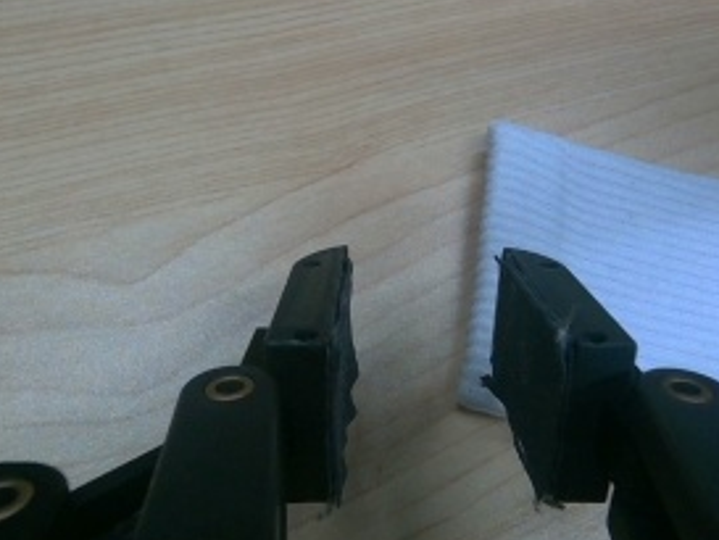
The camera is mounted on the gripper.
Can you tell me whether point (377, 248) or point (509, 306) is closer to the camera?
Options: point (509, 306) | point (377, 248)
point (509, 306)
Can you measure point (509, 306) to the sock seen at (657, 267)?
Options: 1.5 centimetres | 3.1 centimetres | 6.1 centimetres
6.1 centimetres
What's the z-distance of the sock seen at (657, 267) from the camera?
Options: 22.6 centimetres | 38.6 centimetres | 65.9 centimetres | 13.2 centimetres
13.2 centimetres
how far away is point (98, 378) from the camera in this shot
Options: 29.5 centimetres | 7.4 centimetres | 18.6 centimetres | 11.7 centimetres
11.7 centimetres
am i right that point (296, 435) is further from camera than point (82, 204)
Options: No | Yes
No
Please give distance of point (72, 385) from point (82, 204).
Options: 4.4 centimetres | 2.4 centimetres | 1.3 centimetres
4.4 centimetres
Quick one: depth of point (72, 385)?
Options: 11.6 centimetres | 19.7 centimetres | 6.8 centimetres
11.6 centimetres
